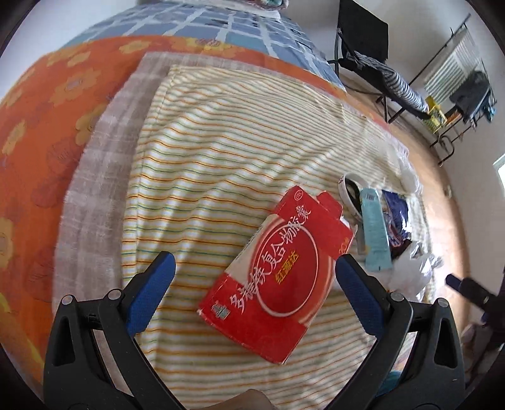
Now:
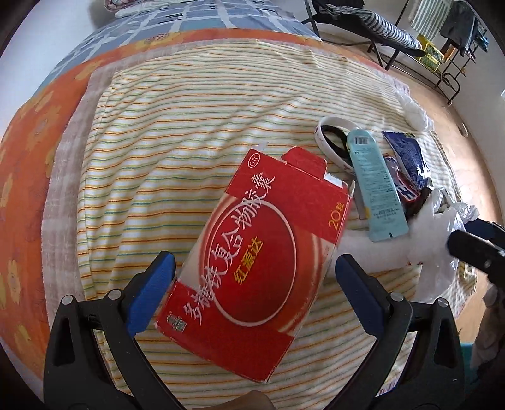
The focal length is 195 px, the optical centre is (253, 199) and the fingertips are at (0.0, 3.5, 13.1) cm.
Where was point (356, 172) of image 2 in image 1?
[363, 220]
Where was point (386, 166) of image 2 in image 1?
[384, 219]
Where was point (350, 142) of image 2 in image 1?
[363, 197]
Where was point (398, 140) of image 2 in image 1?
[393, 199]
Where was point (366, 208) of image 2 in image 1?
[366, 247]
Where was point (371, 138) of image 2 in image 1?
[377, 197]
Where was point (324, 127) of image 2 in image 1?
[345, 180]
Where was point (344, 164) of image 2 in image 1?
[356, 212]
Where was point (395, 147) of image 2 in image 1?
[389, 204]
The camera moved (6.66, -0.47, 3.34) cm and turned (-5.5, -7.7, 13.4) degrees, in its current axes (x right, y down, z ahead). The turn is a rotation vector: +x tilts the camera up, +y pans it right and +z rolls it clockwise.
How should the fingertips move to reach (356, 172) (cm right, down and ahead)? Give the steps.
Match in image 1: (363, 220)
Lens distortion: too large to triangulate
Depth ≈ 14.7 cm
Right of the camera ≈ 8.7 cm
Down from the camera ≈ -2.2 cm
Offset = (right, down, depth) - fingertips = (8.7, -2.2, 14.7) - (0.0, 3.5, 13.1) = (8.7, -5.7, 1.6) cm
If I closed now, would that point be between the fingertips? no
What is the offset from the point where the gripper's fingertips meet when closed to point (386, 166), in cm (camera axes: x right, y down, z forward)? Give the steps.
Match in image 1: (384, 219)
Lens distortion: too large to triangulate
Depth ≈ 14.7 cm
Right of the camera ≈ 12.3 cm
Down from the camera ≈ -3.1 cm
Offset = (right, down, depth) - fingertips = (12.3, -3.1, 14.7) - (0.0, 3.5, 13.1) = (12.3, -6.6, 1.6) cm
If I closed now, would that point be between the fingertips? no
